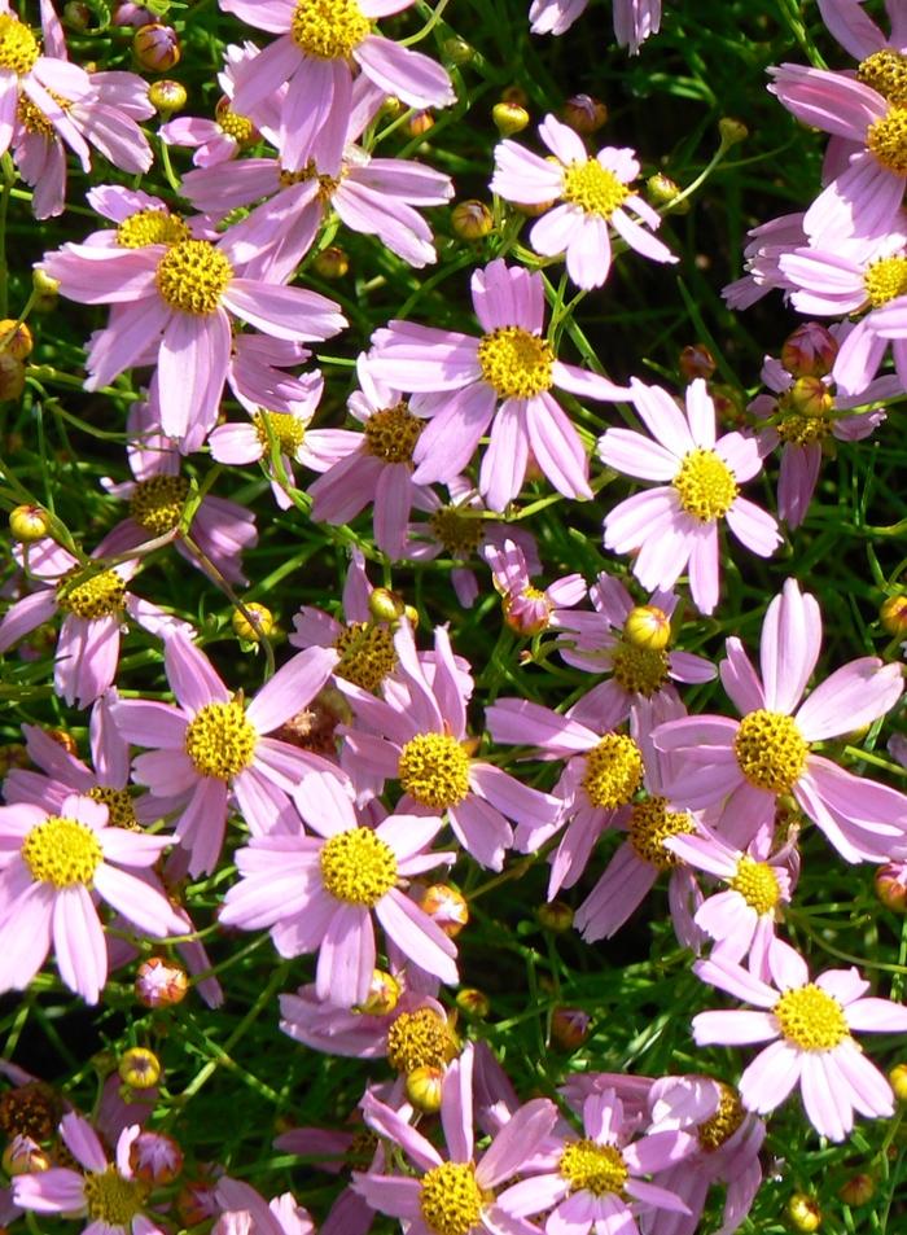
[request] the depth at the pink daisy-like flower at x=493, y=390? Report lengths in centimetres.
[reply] 24.7 cm
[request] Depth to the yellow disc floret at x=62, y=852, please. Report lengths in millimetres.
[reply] 245 mm
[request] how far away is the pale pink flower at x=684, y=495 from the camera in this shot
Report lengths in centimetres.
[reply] 24.8 cm
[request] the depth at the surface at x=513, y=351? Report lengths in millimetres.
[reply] 246 mm
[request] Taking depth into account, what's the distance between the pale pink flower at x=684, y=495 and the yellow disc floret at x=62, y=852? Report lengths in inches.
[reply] 3.0 in
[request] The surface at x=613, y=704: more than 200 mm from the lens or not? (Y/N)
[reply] Y
